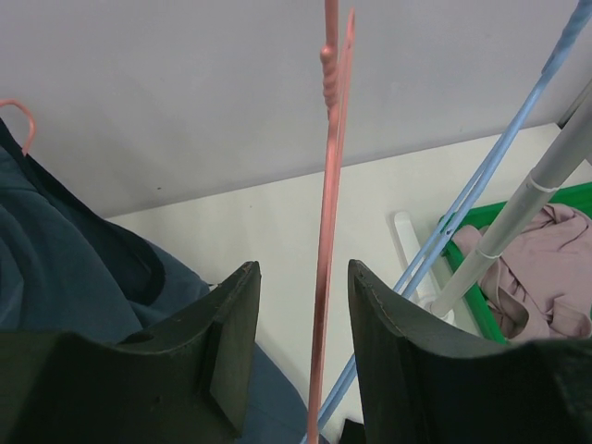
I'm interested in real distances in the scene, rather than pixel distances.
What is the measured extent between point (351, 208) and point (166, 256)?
35.3cm

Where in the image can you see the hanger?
(326, 185)

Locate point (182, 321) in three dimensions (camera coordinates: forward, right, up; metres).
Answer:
(0.085, -0.028, -0.023)

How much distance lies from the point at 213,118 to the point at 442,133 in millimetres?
448

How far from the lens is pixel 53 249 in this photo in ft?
1.004

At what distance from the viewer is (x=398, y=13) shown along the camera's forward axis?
480mm

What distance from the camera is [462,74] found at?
60.2cm

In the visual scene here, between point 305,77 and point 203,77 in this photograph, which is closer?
point 203,77

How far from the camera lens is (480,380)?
0.144 ft

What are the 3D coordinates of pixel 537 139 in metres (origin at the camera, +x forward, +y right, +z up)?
(0.741, 0.491, 0.173)

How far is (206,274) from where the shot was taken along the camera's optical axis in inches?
24.28

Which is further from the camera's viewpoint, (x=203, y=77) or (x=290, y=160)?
(x=290, y=160)

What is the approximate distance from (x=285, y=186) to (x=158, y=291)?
0.333 metres

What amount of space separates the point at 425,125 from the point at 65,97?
592 millimetres

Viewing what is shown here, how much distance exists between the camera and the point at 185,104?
1.727ft

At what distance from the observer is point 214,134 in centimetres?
58.7

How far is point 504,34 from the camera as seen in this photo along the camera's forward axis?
1.815ft
